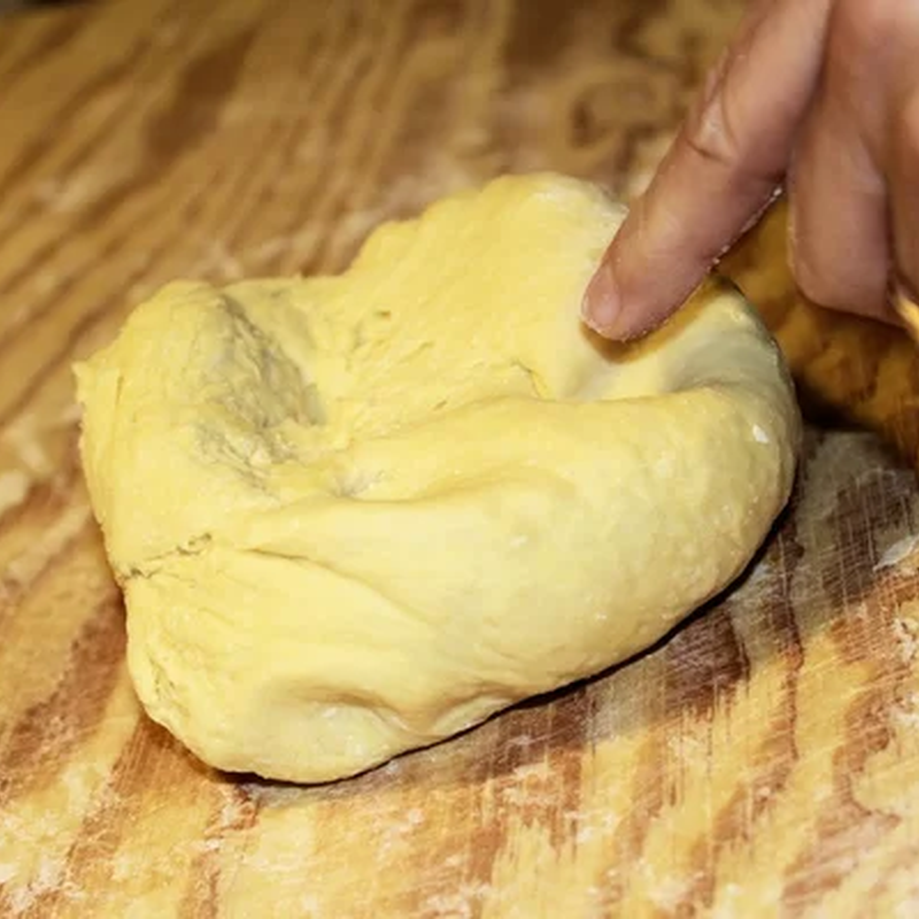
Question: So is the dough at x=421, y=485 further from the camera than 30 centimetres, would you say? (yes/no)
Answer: Yes.

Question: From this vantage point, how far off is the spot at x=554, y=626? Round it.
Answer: Maybe 47 centimetres.

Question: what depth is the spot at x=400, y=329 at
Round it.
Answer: Close to 55 centimetres.

